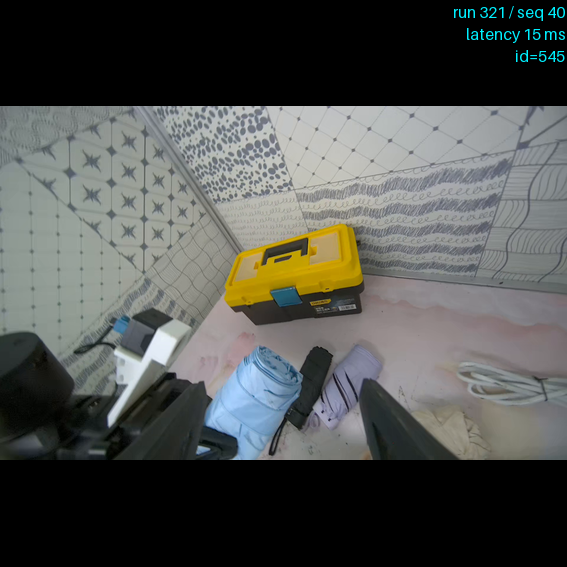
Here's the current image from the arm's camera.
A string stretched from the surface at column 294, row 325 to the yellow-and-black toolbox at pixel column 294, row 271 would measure 7.6 inches.
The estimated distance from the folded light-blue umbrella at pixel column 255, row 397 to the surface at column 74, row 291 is 24.7 inches.
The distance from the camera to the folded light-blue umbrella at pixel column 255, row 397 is 6.9 inches.
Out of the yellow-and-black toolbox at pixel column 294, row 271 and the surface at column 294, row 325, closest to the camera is the yellow-and-black toolbox at pixel column 294, row 271.
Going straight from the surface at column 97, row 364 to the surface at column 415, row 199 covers 36.2 inches.
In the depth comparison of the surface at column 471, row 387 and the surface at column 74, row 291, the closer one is the surface at column 471, row 387.
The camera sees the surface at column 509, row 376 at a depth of 12.4 inches.
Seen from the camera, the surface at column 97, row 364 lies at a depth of 22.5 inches.
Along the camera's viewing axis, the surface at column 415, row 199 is 16.7 inches out.
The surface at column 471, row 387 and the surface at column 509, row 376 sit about 2.1 inches from each other.
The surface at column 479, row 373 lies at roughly 13.4 inches from the camera.
